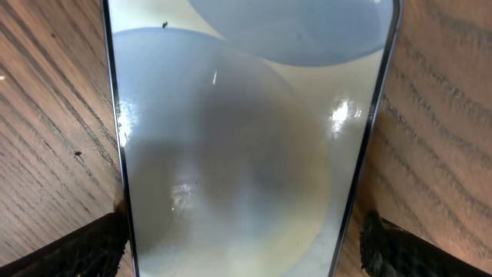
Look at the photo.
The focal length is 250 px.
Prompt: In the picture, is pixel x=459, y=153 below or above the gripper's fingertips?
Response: In the picture, pixel x=459, y=153 is above the gripper's fingertips.

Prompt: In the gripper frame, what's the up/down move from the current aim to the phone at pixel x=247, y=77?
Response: Estimate: 5.5 centimetres up.

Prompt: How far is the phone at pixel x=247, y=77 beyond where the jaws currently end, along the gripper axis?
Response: Estimated 0.6 centimetres.

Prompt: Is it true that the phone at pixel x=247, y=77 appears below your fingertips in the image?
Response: No.

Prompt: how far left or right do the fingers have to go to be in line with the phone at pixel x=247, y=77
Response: 0.1 centimetres to the right, roughly.

